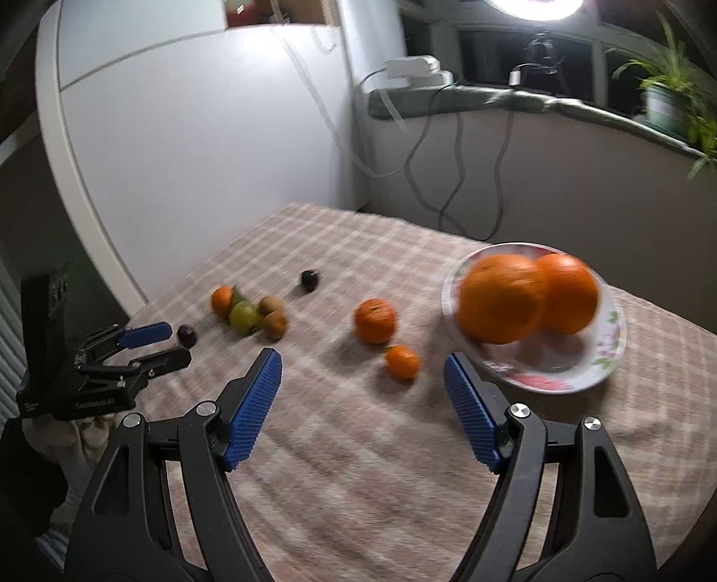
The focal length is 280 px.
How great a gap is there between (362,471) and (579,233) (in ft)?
1.950

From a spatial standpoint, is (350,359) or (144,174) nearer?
(350,359)

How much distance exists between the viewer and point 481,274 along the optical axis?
0.181 metres

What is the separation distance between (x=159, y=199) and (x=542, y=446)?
1.630 ft

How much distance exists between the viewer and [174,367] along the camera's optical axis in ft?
0.579

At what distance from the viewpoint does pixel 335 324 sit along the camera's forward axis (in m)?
0.266

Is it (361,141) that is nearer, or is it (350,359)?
(350,359)

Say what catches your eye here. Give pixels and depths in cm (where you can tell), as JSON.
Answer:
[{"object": "plate", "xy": [614, 340]}, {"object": "counter", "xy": [359, 470], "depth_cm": 15.3}]

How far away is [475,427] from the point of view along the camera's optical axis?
0.074m

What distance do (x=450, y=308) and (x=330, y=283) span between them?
149 mm

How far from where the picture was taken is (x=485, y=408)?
0.245 ft

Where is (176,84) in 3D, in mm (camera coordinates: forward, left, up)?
(279, 292, 316)

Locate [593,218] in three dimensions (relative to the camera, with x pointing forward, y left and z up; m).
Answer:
(0.405, -0.477, 0.132)

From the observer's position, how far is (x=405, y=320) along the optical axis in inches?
10.07

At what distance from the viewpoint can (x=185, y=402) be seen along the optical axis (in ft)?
0.677

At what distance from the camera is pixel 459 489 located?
131 millimetres

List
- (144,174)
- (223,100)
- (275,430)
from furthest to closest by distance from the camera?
(223,100) → (144,174) → (275,430)

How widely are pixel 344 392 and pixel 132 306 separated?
0.386 meters
